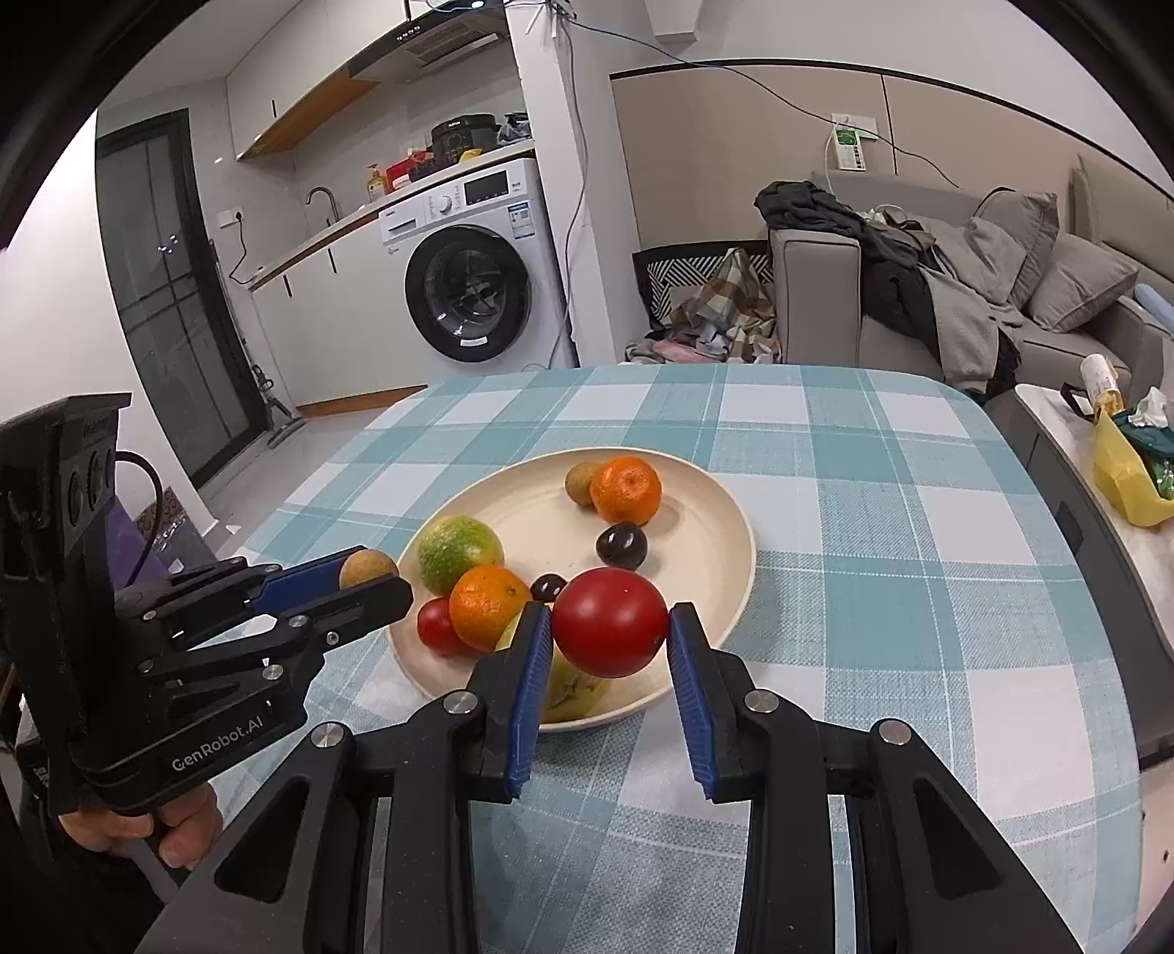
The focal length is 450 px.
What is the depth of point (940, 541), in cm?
21.4
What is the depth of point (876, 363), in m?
0.903
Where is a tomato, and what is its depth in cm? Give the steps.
Position in the image: (608, 623)
Edge pixels: (559, 592), (658, 651)
Apparent size = sqrt((658 - 559)**2 + (651 - 592)**2) = 115 px
Physical size ~ 3.0 cm
Depth = focal length * physical size / apparent size = 450 * 3.0 / 115 = 11.7 cm
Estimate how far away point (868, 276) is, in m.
0.804
